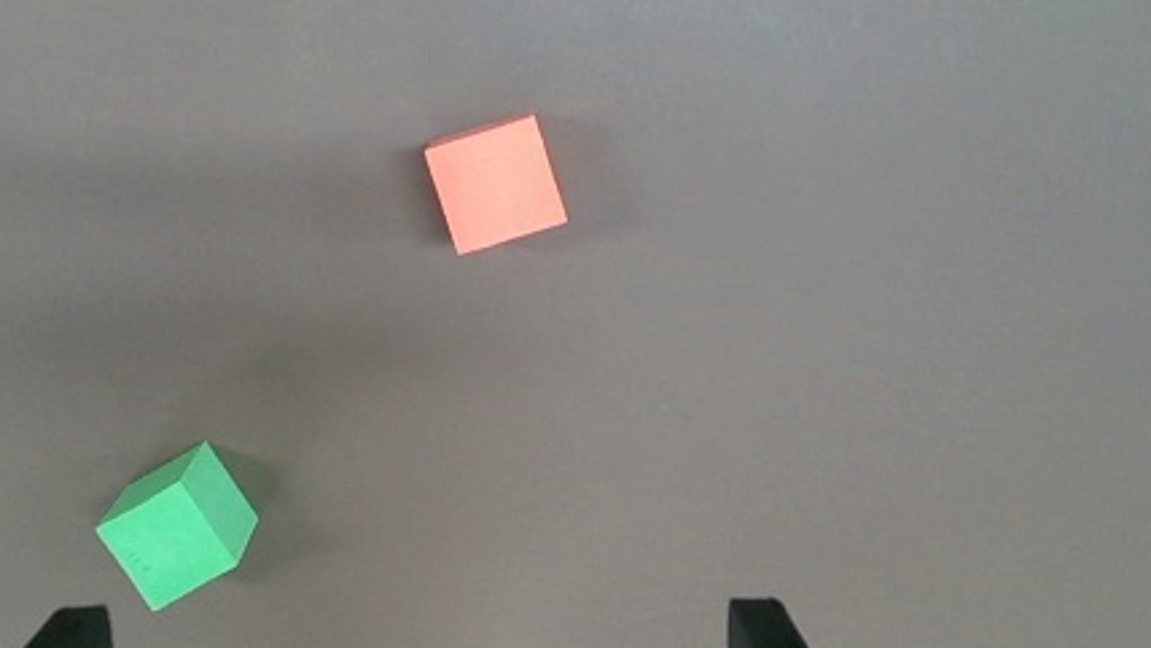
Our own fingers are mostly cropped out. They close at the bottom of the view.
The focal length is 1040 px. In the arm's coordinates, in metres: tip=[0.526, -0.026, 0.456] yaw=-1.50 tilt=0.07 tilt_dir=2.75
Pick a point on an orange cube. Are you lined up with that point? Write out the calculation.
Orange cube: at (493, 176)
Spot straight below the gripper: (486, 216)
Gap right in the image ~ 0.005 m
Gap up in the image ~ 0.022 m
Image right, in the arm's axes = (cos(yaw), sin(yaw)) = (cos(-1.50), sin(-1.50)) = (0.071, -0.997)
Image up, in the arm's axes = (-sin(yaw), cos(yaw)) = (0.997, 0.071)
Move = gap right * image right + gap up * image up = 0.005 * (0.071, -0.997) + 0.022 * (0.997, 0.071) = (0.022, -0.003) m
Goal = tip + move = (0.526, -0.026) + (0.022, -0.003) = (0.548, -0.029) m
Length of the move = sqrt(0.022**2 + (-0.003)**2) = 0.022 m
Lined up (within 0.02 m)? 0.022 >= 0.02, so no
